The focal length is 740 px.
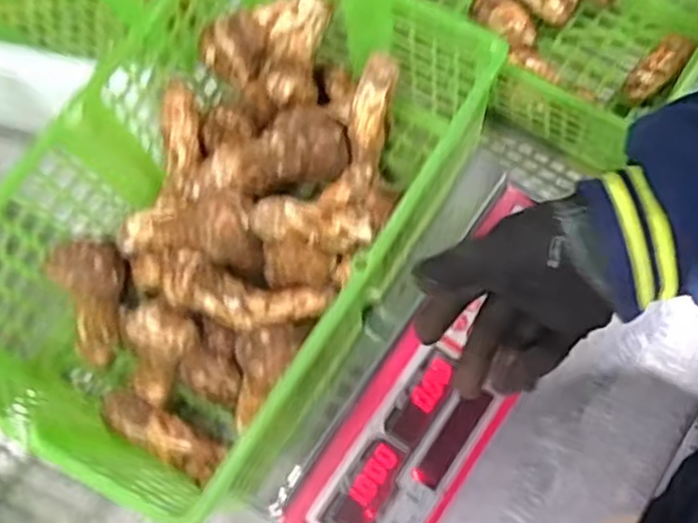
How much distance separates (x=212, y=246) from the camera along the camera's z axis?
44.9 cm

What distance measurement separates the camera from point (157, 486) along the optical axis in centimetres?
42.7

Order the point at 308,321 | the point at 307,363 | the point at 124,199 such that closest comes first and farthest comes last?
the point at 307,363 < the point at 308,321 < the point at 124,199

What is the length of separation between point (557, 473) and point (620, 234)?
0.871 ft

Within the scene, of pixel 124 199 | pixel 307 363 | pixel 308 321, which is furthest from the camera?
pixel 124 199

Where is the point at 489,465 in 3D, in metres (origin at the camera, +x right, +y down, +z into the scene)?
(0.110, 0.159, 0.552)

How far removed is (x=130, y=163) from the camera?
53.8 centimetres

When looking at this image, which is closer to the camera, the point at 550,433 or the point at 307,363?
the point at 307,363

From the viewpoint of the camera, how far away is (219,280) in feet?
1.51

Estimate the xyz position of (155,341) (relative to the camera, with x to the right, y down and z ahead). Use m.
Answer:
(-0.110, 0.050, 0.458)

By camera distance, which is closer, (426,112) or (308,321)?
(308,321)

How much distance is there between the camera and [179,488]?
1.450ft

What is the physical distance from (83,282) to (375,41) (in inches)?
9.64

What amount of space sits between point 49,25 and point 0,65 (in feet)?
0.27

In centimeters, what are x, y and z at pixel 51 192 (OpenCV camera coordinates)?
(-17.7, -3.9, 49.8)

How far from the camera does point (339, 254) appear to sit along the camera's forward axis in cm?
46.8

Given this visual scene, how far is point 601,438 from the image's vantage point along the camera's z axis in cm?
55.2

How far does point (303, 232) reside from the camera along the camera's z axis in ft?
1.47

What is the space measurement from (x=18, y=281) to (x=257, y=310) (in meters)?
0.16

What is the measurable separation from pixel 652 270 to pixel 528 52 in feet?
1.16

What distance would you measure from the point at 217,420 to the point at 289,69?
233 mm

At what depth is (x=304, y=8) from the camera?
51.4 cm
